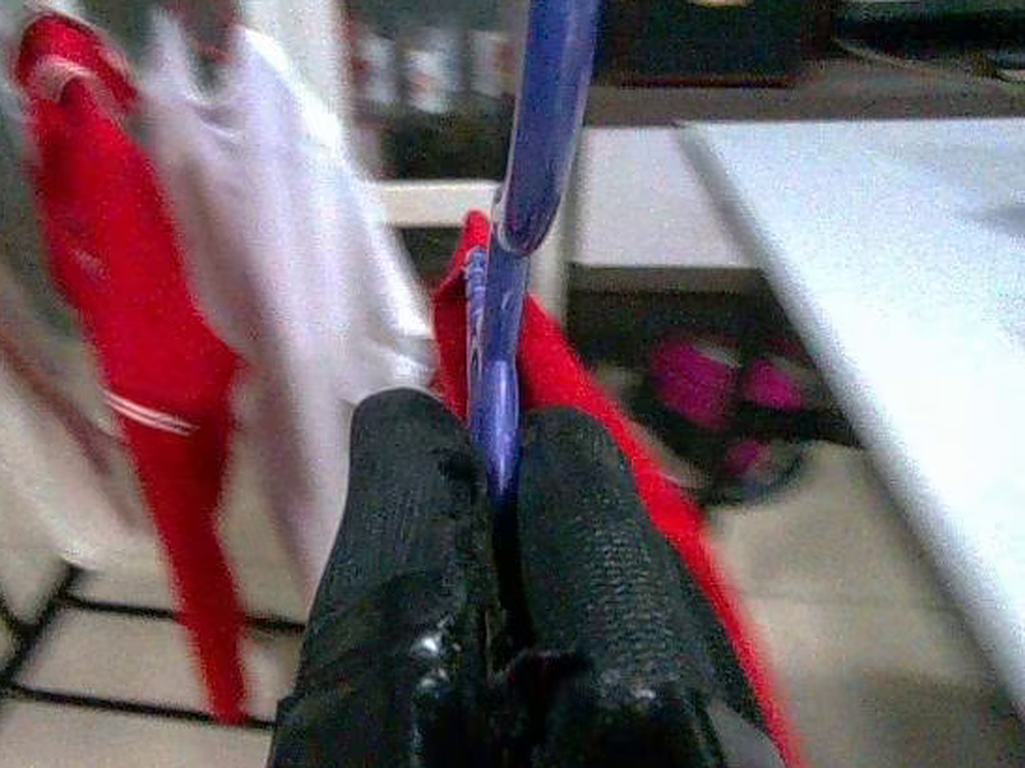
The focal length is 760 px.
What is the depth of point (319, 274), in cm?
50.1
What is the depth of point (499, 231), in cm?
7.4
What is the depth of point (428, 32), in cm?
100.4
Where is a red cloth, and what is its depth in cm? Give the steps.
Location: (169, 373)
Opposite edges: (103, 381), (217, 339)
Size in the image = √((217 - 103)² + (381 - 339)²) = 121 px
Real size ≈ 8.1 cm
Depth = focal length · real size / size in the image = 760 · 8.1 / 121 = 50.9 cm
